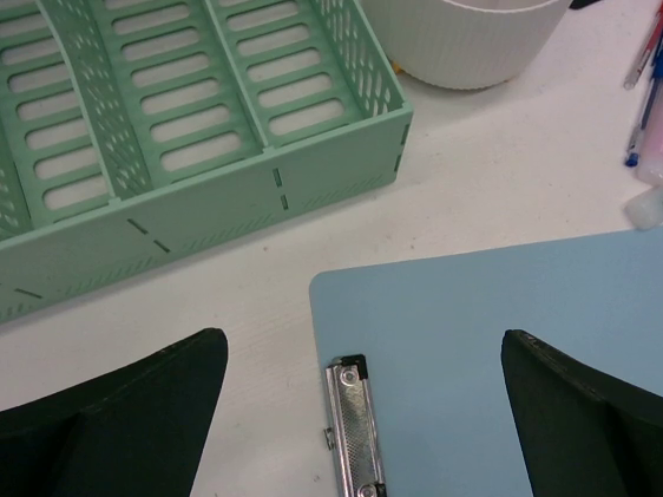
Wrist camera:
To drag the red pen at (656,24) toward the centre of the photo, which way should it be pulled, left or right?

left

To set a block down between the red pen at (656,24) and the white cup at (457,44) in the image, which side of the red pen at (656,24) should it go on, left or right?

left

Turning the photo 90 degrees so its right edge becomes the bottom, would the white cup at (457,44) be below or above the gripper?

below

